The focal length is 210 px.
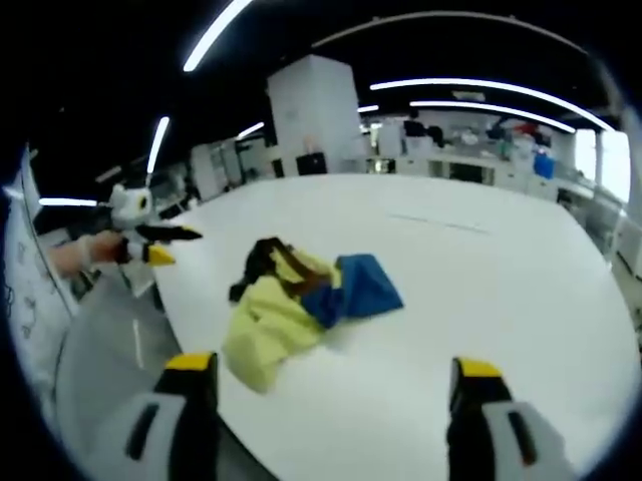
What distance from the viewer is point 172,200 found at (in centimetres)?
419.9

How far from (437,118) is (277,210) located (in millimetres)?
6451

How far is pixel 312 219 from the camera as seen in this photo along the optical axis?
2.037 feet

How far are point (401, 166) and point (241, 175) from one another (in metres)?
5.091

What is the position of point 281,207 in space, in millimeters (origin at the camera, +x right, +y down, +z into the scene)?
(-197, -210, 822)

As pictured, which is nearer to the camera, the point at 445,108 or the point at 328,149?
the point at 328,149

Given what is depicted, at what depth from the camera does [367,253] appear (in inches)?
16.11

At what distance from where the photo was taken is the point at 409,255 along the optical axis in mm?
379

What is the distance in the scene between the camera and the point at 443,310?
249 millimetres

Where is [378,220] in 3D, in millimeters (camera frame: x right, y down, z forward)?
(130, -103, 541)

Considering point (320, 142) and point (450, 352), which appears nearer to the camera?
point (450, 352)

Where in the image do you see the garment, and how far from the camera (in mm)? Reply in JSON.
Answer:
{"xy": [291, 302], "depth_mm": 283}

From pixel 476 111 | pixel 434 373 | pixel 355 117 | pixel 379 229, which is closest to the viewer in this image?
pixel 434 373

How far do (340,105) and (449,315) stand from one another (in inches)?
132.04

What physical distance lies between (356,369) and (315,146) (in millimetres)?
3038

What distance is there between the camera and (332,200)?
778 mm

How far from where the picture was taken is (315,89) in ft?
7.242

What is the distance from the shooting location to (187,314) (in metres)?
0.318
